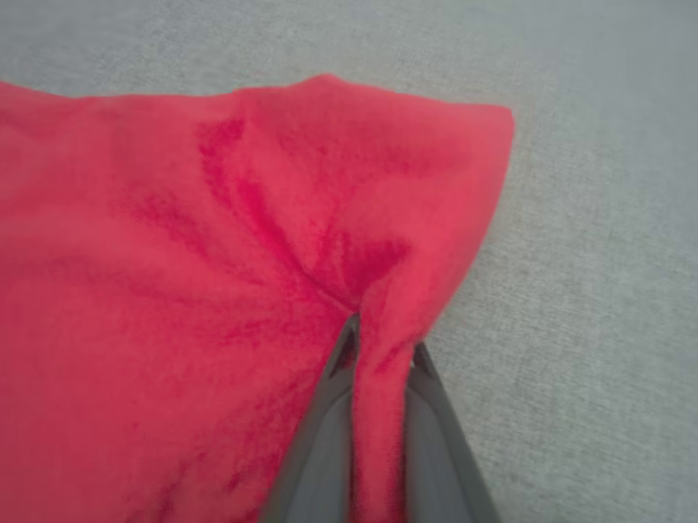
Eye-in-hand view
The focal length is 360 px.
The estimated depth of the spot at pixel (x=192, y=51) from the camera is 17.4 centimeters.
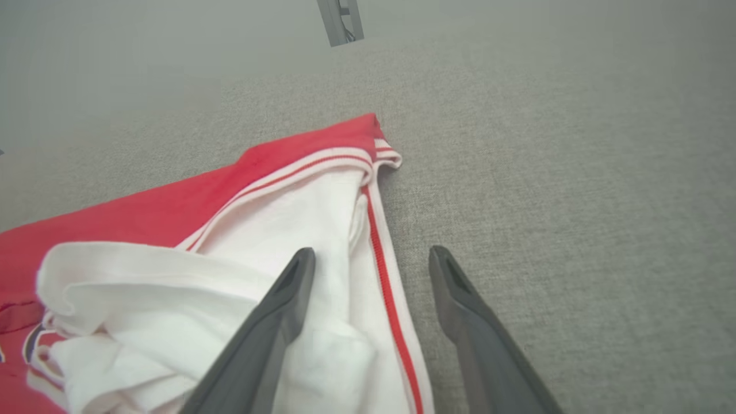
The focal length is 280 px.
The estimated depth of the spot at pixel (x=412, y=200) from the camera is 13.0 centimeters.
